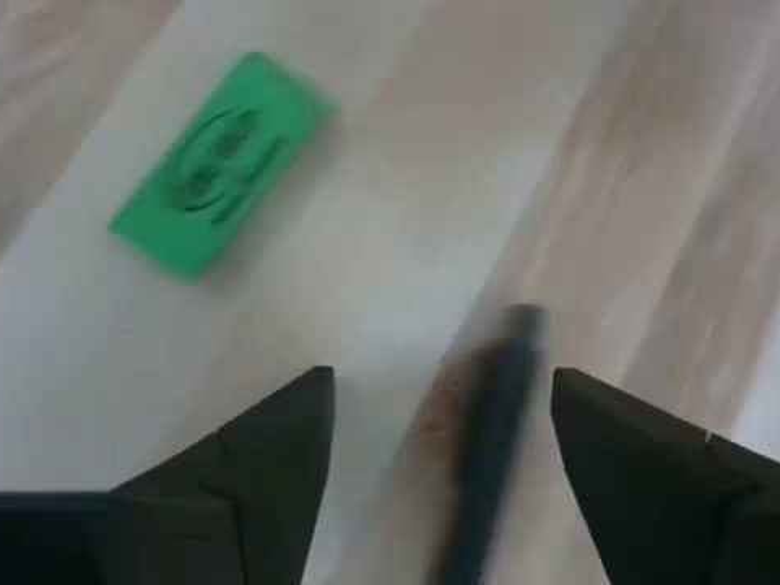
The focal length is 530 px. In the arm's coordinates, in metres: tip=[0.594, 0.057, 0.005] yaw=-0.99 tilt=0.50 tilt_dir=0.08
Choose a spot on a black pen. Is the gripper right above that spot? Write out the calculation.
Black pen: at (491, 437)
Where the gripper would land: (430, 381)
Offset right in the image ≈ 0.014 m
Offset up in the image ≈ -0.013 m
Image right, in the arm's axes = (cos(yaw), sin(yaw)) = (cos(-0.99), sin(-0.99)) = (0.549, -0.836)
Image up, in the arm's axes = (-sin(yaw), cos(yaw)) = (0.836, 0.549)
Move = offset right × image right + offset up × image up = 0.014 × (0.549, -0.836) + (-0.013) × (0.836, 0.549) = (-0.003, -0.019) m
Goal = tip + move = (0.594, 0.057) + (-0.003, -0.019) = (0.591, 0.038) m
Distance to move = √((-0.003)² + (-0.019)²) = 0.019 m
Lined up (within 0.02 m)? 0.019 < 0.02, so yes
